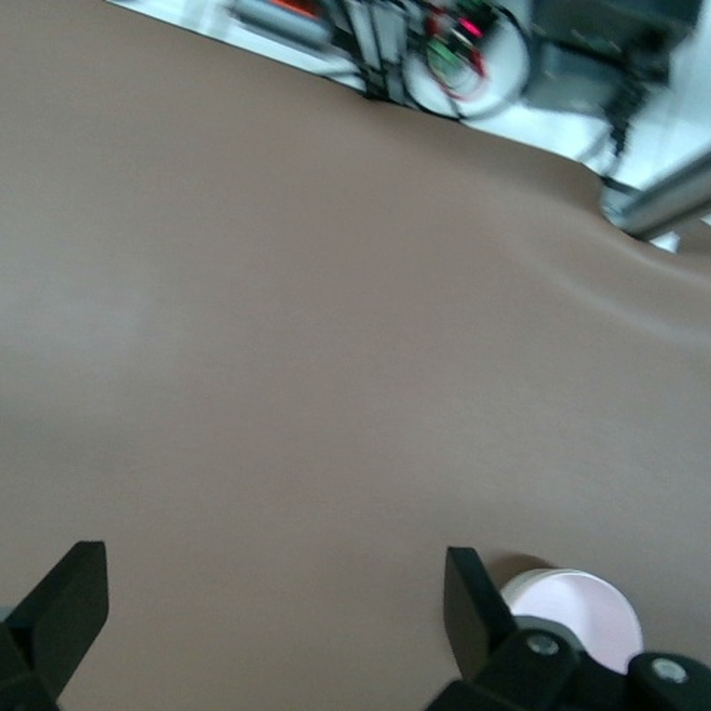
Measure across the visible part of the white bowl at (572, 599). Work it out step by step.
Physical span ≈ 11.4 cm
Edges: (520, 575), (641, 644)
Apparent span = √((641 - 520)² + (644 - 575)²) = 139 px
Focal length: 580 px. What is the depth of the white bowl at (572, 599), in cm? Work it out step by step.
Distance from the camera = focal length · physical span / apparent span = 580 · 11.4 / 139 = 47.6 cm
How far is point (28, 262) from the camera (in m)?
0.518
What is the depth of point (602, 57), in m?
0.531
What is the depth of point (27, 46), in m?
0.534
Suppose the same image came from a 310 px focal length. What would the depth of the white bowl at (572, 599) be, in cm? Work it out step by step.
Distance from the camera = focal length · physical span / apparent span = 310 · 11.4 / 139 = 25.4 cm
